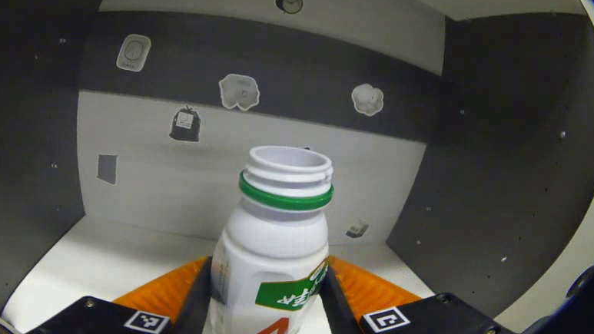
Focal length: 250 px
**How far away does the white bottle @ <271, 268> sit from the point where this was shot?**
~3.5 in

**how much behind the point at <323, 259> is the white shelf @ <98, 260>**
~3.5 in

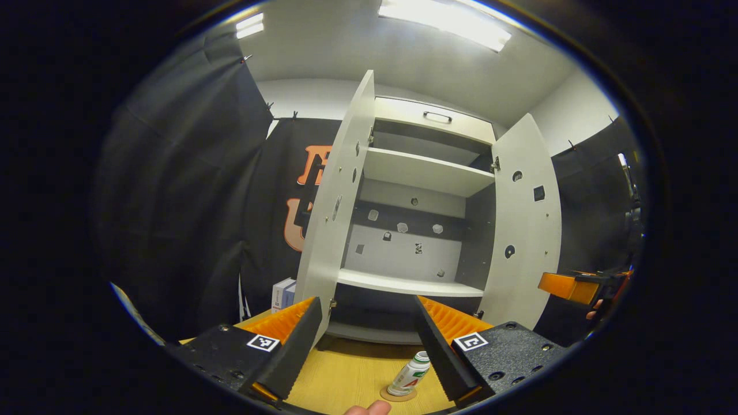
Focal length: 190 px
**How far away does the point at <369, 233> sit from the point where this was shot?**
~28.7 in

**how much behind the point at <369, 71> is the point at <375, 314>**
~9.6 in

